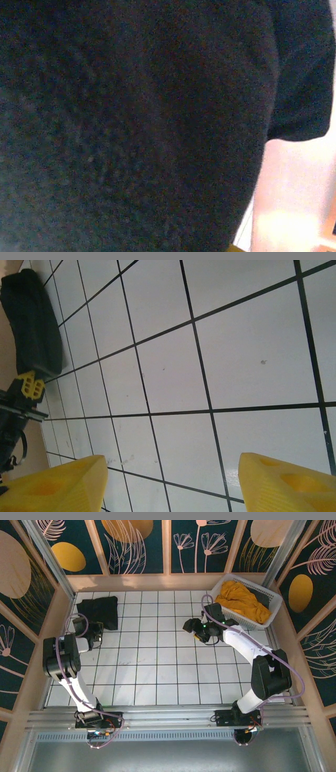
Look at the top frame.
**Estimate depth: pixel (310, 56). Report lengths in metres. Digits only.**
0.198

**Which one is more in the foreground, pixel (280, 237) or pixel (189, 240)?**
pixel (189, 240)

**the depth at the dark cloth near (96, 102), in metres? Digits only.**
0.059

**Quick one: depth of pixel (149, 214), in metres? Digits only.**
0.063

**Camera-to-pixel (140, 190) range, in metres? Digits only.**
0.062

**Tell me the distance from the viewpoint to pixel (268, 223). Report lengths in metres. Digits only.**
0.490

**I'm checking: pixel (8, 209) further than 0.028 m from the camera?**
yes

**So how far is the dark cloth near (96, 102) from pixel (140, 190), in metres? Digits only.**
0.021

